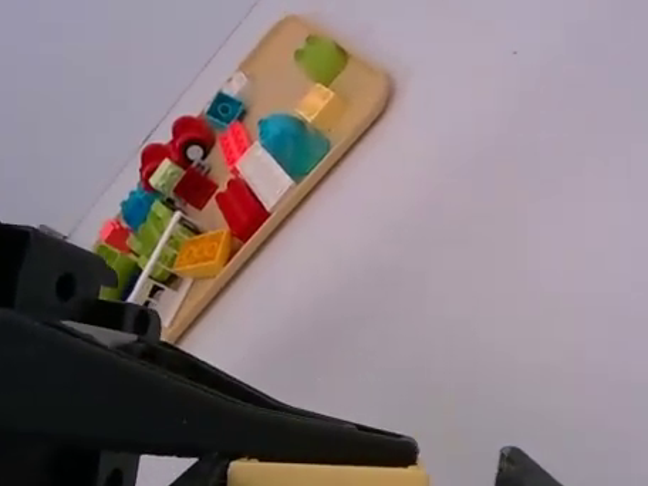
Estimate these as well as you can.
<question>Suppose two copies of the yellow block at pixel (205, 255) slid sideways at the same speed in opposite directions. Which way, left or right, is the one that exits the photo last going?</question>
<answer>Right</answer>
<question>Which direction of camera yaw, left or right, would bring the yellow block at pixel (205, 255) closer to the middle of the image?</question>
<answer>Left</answer>
